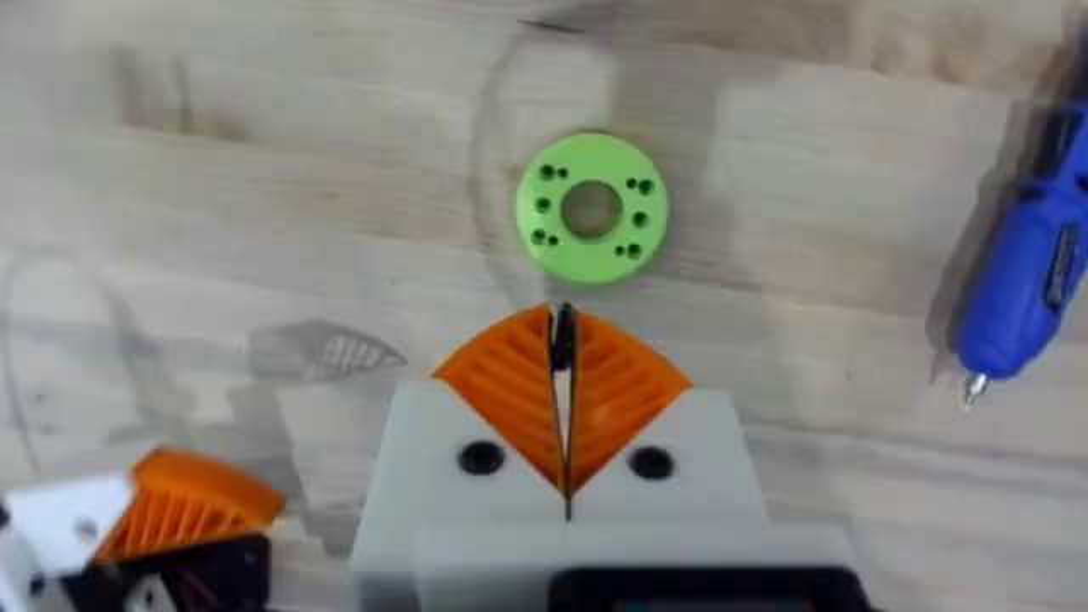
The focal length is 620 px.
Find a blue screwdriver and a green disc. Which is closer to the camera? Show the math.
Blue screwdriver: pixel (1029, 255), depth: about 34.3 cm
Green disc: pixel (592, 208), depth: about 37.9 cm
Comparison: 34.3 < 37.9
Answer: blue screwdriver
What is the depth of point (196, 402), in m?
0.431
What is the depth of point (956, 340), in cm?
39.8
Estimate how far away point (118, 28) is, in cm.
36.0
